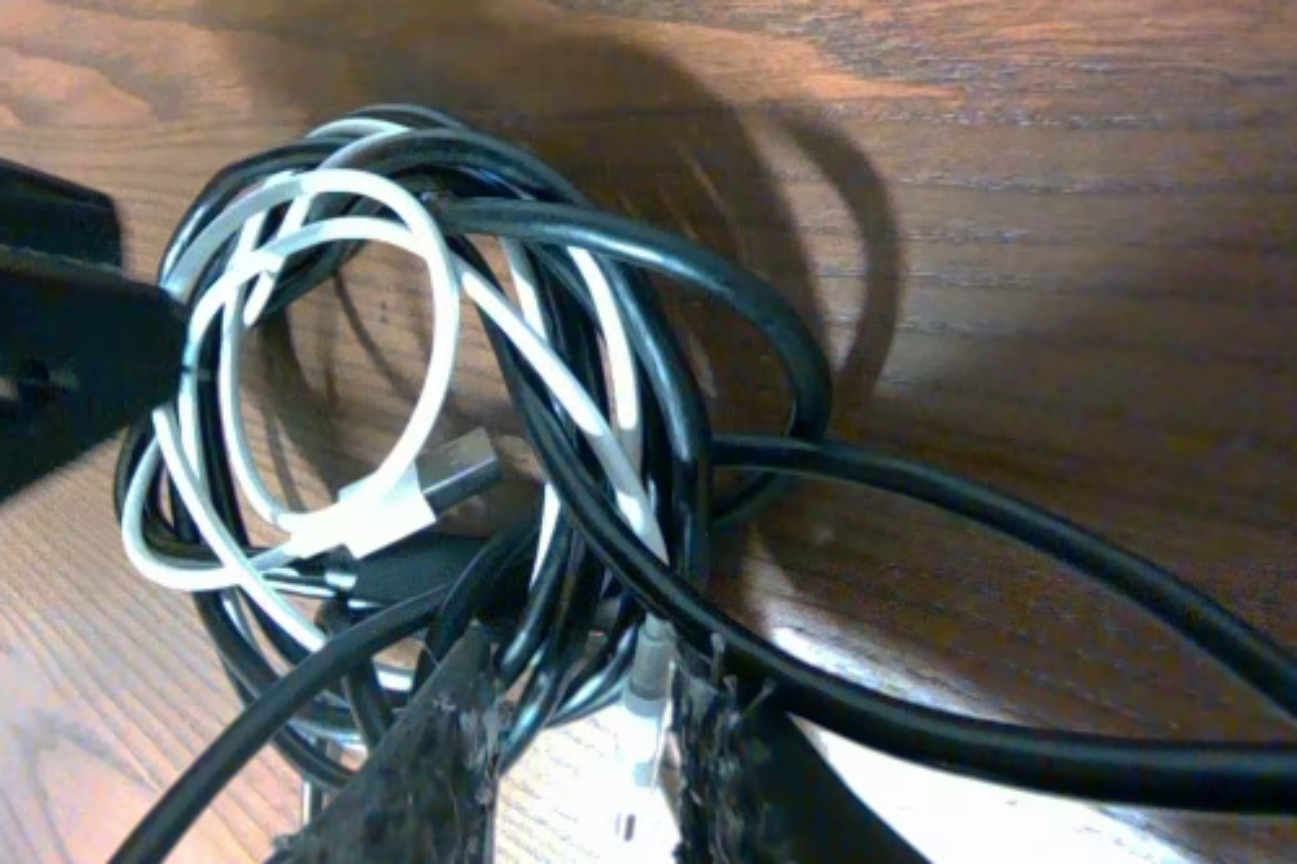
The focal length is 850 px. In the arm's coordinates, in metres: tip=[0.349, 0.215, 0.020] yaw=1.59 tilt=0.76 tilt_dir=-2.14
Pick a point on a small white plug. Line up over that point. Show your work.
Small white plug: at (647, 694)
Spot straight below the gripper: (610, 690)
Error right in the picture ≈ 0.005 m
Error up in the picture ≈ 0.001 m
Picture right, in the arm's axes = (cos(yaw), sin(yaw)) = (cos(1.59), sin(1.59)) = (-0.019, 1.000)
Picture up, in the arm's axes = (-sin(yaw), cos(yaw)) = (-1.000, -0.019)
Move = error right × picture right + error up × picture up = 0.005 × (-0.019, 1.000) + 0.001 × (-1.000, -0.019) = (-0.001, 0.005) m
Goal = tip + move = (0.349, 0.215) + (-0.001, 0.005) = (0.348, 0.220) m
Length of the move = √((-0.001)² + 0.005²) = 0.005 m
Lined up to begin with (within 0.02 m)? 0.005 < 0.02, so yes
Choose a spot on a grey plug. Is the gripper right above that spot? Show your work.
Grey plug: at (450, 481)
Spot straight below the gripper: (610, 690)
Error right in the picture ≈ -0.040 m
Error up in the picture ≈ 0.021 m
Picture right, in the arm's axes = (cos(yaw), sin(yaw)) = (cos(1.59), sin(1.59)) = (-0.019, 1.000)
Picture up, in the arm's axes = (-sin(yaw), cos(yaw)) = (-1.000, -0.019)
Move = error right × picture right + error up × picture up = -0.040 × (-0.019, 1.000) + 0.021 × (-1.000, -0.019) = (-0.020, -0.040) m
Goal = tip + move = (0.349, 0.215) + (-0.020, -0.040) = (0.329, 0.175) m
Length of the move = √((-0.020)² + (-0.040)²) = 0.045 m
Lined up (within 0.02 m)? 0.045 ≥ 0.02, so no
